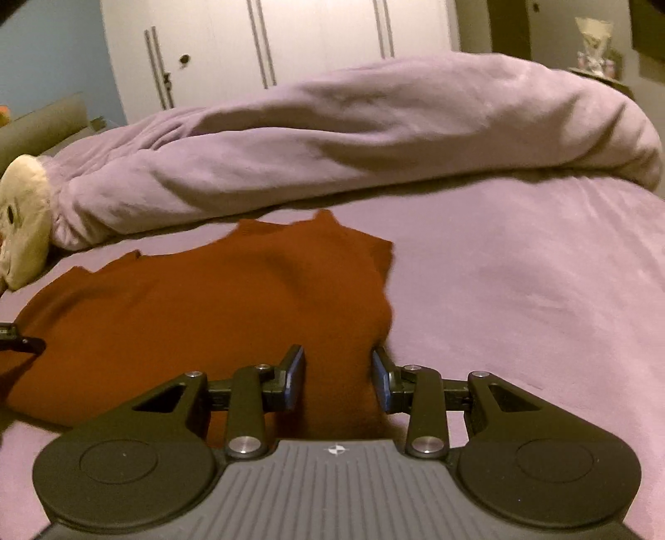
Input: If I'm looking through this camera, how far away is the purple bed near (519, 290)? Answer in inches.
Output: The purple bed near (519, 290) sits about 8.2 in away.
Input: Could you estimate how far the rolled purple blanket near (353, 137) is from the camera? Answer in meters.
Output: The camera is 0.343 m from the rolled purple blanket near (353, 137).
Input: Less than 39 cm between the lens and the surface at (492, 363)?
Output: yes
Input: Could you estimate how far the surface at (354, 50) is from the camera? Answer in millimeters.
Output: Its depth is about 1600 mm.
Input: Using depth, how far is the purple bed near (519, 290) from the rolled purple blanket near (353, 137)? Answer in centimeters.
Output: Looks like 25.4 cm.
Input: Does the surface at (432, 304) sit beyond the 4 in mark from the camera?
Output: yes
